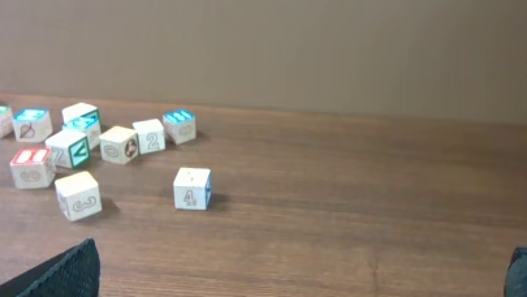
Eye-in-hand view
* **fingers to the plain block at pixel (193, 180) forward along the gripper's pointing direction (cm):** 27
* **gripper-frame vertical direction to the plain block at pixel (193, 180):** down
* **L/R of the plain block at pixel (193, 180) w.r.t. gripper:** left
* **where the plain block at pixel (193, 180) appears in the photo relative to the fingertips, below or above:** above
